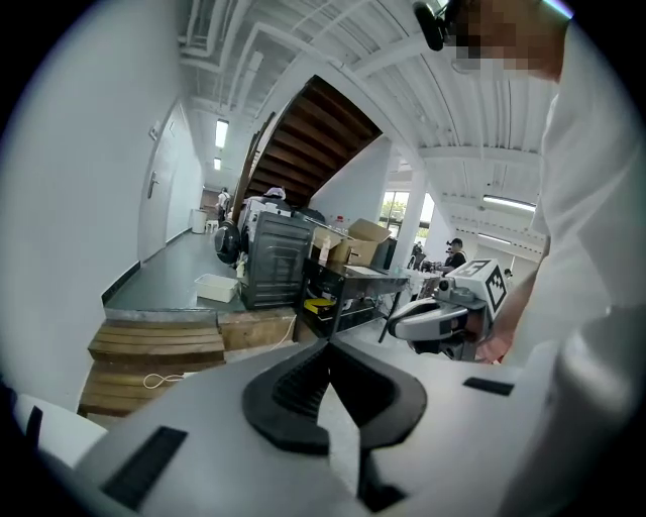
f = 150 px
Say the depth of pixel (x=361, y=171).
Around 2.18m.
In this picture, how far from the camera is the dark grey machine located at (x=274, y=256)?
That's 1.25m.
Need depth of pixel (x=214, y=279) from the camera.
Close to 1.38m.
For my depth test, please say which of pixel (x=314, y=307) and pixel (x=341, y=186) is the farther object.
Pixel (x=341, y=186) lies farther out.
Not the pixel distance, the real one: how far is pixel (x=314, y=307) from the dark grey machine located at (x=274, y=256)?
~0.62m
Calculate the distance from pixel (x=189, y=320) to pixel (x=361, y=171).
About 2.85m.
What depth does the camera see pixel (x=189, y=320) at?
It's roughly 0.96m from the lens.
Checking: how far is pixel (x=327, y=248) from my camera right now?
1.34m, roughly.
